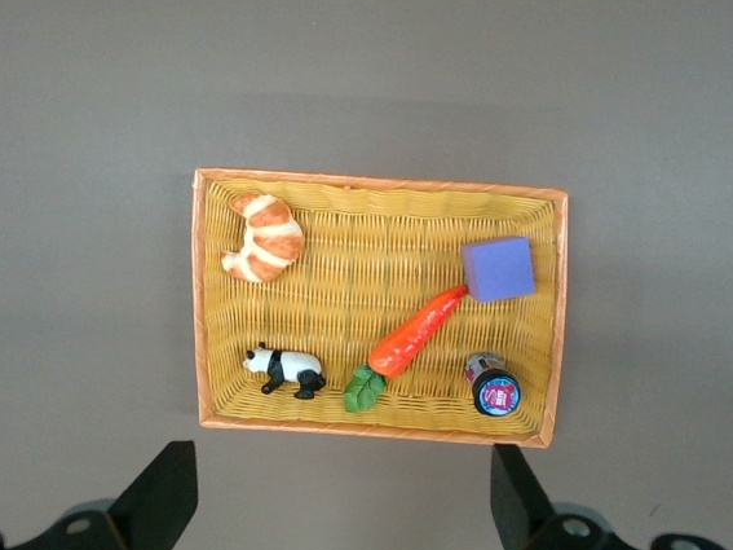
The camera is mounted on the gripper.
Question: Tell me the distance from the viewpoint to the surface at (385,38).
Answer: 57.0 centimeters.

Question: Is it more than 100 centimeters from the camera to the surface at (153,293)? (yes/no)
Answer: No.

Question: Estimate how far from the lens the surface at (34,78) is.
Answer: 58.4 centimeters.

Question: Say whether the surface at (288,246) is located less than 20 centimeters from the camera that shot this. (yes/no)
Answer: No.

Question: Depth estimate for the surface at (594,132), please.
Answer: 57.5 centimeters.

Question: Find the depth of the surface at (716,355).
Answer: 59.7 centimeters.

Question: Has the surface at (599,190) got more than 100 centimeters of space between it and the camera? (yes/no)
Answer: No.

